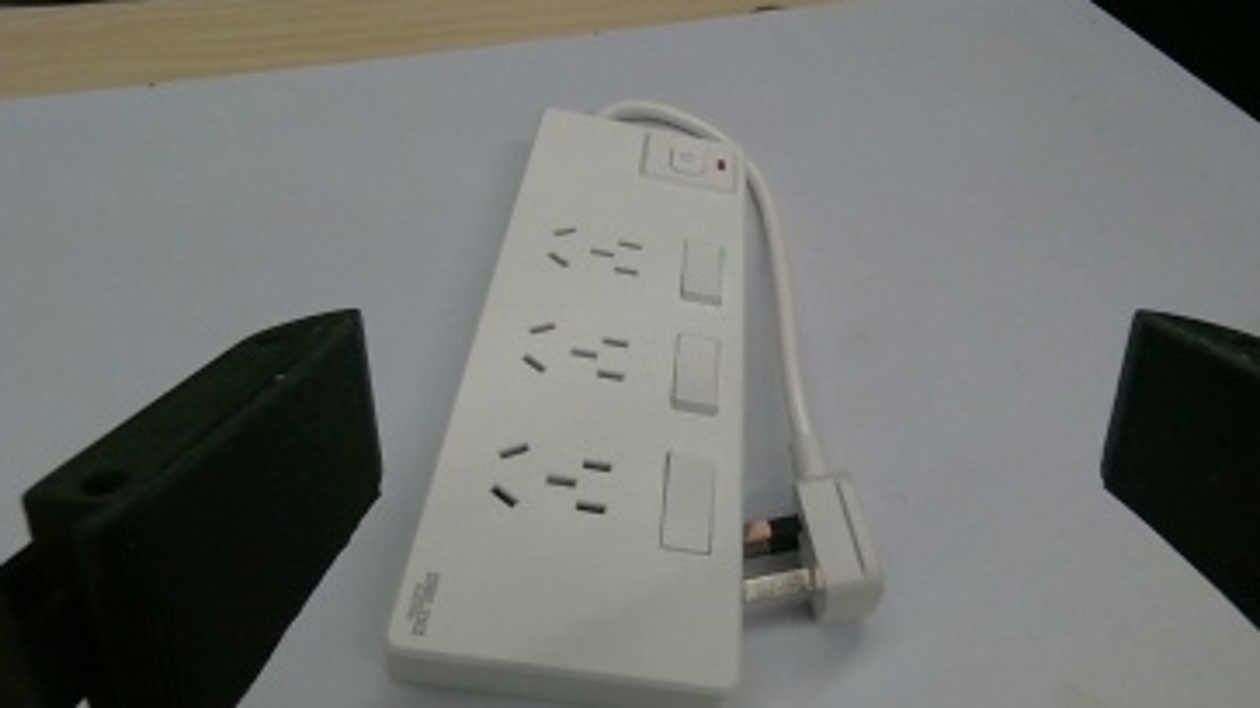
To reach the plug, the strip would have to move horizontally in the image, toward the right.
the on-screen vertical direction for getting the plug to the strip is up
